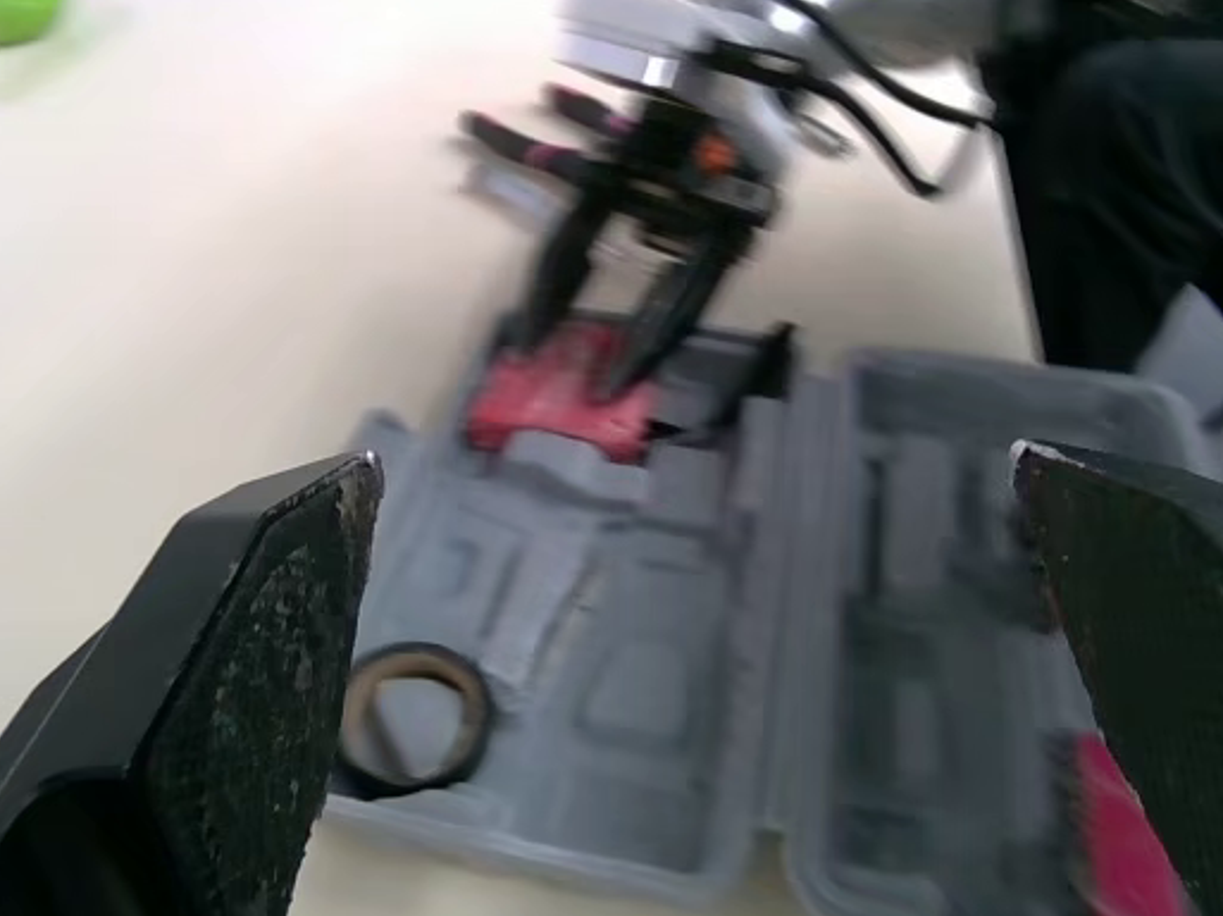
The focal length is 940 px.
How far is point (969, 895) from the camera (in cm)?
19.5
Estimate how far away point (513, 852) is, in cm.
20.9
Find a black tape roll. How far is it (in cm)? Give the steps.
Position in the image: (406, 659)
Opposite edges: (417, 642), (417, 790)
Size in pixels = 790 - 642 = 148 px
Actual size ≈ 3.7 cm
Depth = focal length · actual size / size in pixels = 940 · 3.7 / 148 = 23.5 cm
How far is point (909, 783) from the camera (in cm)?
21.7
